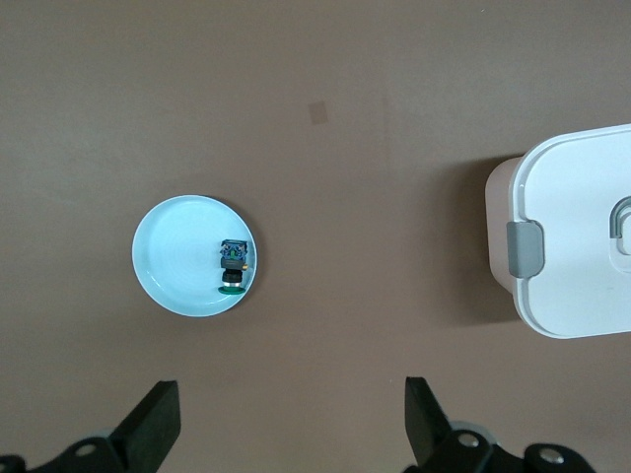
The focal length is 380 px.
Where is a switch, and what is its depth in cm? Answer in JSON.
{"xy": [234, 266], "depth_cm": 55.2}
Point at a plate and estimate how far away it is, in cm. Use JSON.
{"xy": [173, 256], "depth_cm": 58.0}
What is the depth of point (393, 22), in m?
0.526
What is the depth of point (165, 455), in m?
0.134
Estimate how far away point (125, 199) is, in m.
0.569
